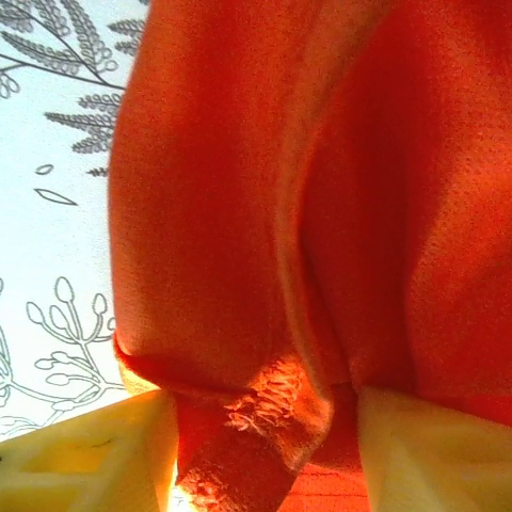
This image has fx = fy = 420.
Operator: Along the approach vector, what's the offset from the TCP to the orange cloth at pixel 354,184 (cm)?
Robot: Around 1.4 cm.
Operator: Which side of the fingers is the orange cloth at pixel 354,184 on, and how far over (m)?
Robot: Right by 0.018 m.
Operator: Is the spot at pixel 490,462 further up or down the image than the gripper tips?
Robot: Down.
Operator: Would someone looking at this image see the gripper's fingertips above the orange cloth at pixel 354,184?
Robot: No.
